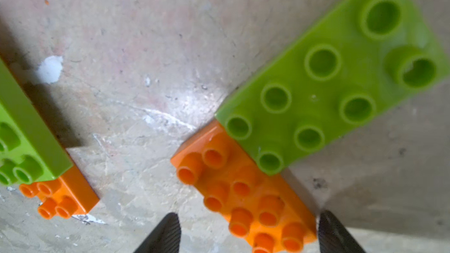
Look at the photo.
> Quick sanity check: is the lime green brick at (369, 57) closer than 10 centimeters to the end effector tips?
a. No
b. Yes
b. Yes
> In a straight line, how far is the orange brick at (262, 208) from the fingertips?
16 millimeters
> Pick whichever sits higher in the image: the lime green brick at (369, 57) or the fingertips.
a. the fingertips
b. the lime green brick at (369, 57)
b. the lime green brick at (369, 57)
